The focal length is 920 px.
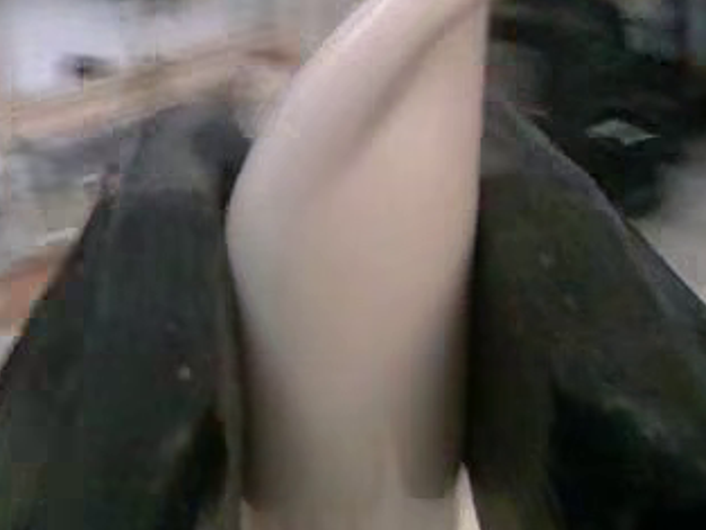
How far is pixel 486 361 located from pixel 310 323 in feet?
0.04

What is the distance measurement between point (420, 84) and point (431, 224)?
0.034 ft

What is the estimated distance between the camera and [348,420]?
0.07m

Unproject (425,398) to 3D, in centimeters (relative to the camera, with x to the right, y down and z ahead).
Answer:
(0.5, 1.0, 7.3)

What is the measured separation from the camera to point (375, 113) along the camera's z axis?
60 mm

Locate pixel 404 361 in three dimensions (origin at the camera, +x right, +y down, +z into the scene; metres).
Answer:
(0.004, 0.007, 0.071)

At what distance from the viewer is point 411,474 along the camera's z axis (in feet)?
0.25

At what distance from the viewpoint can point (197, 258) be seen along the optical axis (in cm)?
6.4

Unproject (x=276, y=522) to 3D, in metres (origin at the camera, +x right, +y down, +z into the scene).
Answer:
(-0.006, 0.021, 0.078)

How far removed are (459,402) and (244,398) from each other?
0.056 feet

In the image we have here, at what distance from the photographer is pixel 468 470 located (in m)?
0.08

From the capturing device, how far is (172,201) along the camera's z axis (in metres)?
0.07

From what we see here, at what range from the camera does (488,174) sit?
0.07m

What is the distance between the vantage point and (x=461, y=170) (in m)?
0.07

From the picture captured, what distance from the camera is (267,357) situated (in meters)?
0.07
